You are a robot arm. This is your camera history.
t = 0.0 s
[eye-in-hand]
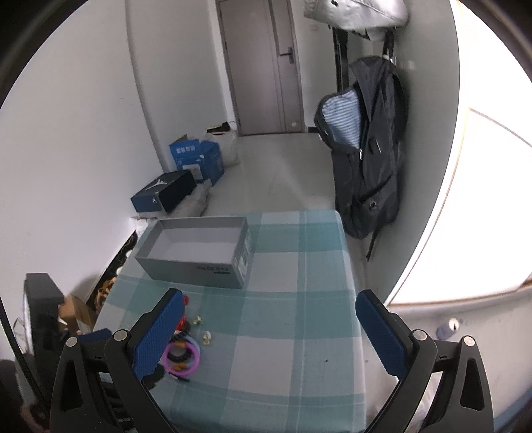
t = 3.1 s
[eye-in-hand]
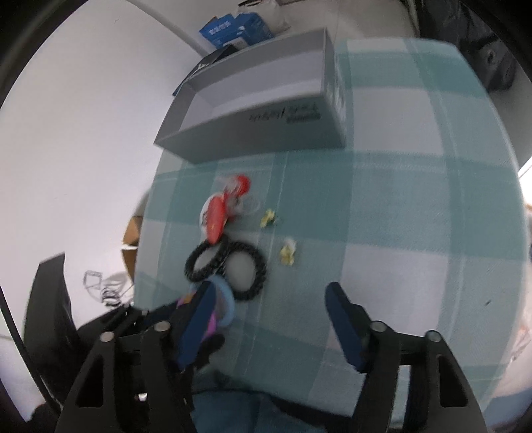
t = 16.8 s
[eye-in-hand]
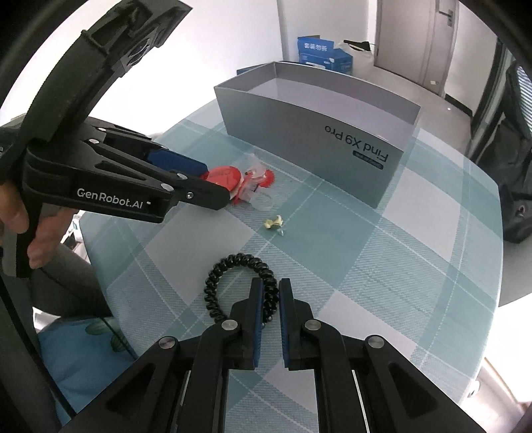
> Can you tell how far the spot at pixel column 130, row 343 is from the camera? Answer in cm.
11.2
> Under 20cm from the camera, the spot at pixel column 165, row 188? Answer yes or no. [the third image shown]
Yes
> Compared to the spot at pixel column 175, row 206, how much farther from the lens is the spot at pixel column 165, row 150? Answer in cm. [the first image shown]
21.9
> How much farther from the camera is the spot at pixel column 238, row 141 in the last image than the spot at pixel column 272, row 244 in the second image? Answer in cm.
3.9
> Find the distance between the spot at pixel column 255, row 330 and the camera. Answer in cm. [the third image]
7.5
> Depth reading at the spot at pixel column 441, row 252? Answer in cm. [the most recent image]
12.1
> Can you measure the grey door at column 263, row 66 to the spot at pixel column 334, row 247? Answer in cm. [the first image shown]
238.6
